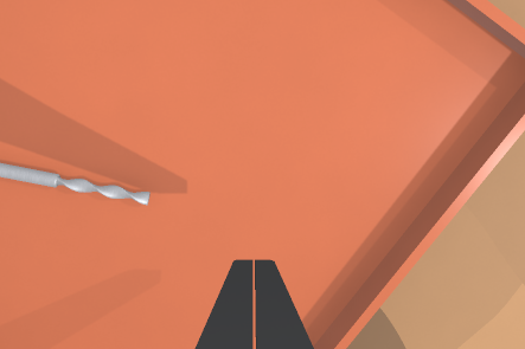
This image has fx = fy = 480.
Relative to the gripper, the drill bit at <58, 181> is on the left.
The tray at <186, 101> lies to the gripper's left.
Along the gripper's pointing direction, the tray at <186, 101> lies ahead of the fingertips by 3.2 centimetres.
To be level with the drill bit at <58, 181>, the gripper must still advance 2.7 centimetres.
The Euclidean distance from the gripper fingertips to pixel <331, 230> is 4.4 centimetres.
